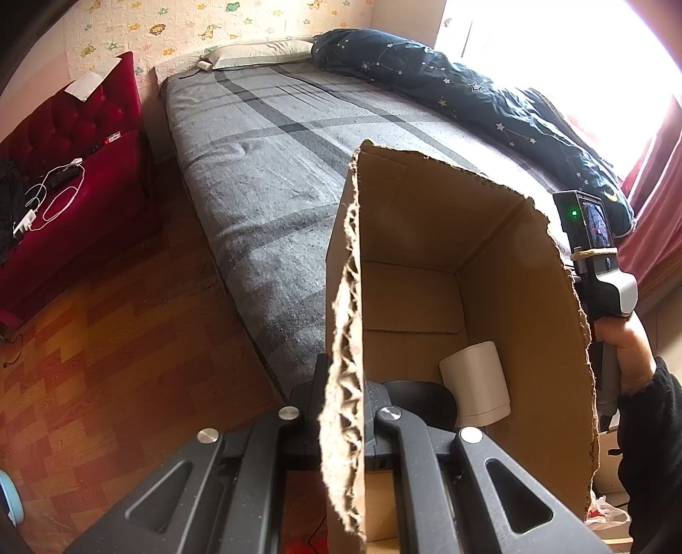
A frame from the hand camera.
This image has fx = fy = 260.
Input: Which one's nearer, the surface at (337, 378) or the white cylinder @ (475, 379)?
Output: the surface at (337, 378)
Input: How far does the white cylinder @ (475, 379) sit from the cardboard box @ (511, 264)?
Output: ~7.8 centimetres
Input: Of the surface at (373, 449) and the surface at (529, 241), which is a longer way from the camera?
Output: the surface at (529, 241)
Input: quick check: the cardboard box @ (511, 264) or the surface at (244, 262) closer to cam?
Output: the cardboard box @ (511, 264)
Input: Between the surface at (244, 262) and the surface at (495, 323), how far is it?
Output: ~25.8 centimetres
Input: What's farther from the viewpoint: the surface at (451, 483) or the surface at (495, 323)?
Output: the surface at (495, 323)
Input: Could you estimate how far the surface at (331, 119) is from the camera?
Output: ~54.3 centimetres
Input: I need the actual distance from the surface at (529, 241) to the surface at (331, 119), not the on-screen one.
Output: ~59.2 centimetres
